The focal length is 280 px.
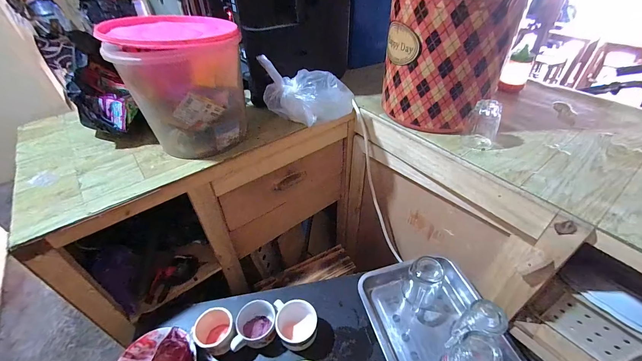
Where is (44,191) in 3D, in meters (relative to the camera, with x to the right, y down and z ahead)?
(-0.563, 0.022, 0.579)

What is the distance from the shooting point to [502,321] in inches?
20.82

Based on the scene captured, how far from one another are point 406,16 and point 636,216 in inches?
21.83

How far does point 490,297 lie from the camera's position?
0.709m

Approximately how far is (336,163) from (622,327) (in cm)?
74.0

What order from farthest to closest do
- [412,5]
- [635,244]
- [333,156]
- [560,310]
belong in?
[333,156], [560,310], [412,5], [635,244]

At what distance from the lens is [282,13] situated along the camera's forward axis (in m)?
0.687

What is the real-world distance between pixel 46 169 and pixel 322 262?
2.423 ft

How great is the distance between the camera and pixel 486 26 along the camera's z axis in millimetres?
543

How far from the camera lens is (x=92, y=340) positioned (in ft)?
4.445

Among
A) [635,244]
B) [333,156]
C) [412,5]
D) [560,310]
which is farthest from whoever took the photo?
[333,156]

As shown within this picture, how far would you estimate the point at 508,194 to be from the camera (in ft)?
1.862

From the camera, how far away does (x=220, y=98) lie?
59.5 cm

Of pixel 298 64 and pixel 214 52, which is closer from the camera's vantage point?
pixel 214 52

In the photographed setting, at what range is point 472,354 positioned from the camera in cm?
51.2

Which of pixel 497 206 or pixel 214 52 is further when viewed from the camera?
pixel 497 206

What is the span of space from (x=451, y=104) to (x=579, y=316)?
1.776ft

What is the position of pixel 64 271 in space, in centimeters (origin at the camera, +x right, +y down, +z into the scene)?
(-48.6, 17.2, 53.9)

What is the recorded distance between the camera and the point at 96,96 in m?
0.720

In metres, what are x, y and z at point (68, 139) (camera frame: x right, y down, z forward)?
(-0.649, -0.106, 0.732)

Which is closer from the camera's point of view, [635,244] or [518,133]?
[635,244]

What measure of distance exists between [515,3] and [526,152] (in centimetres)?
30.7

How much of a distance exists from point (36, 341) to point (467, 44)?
7.149 ft
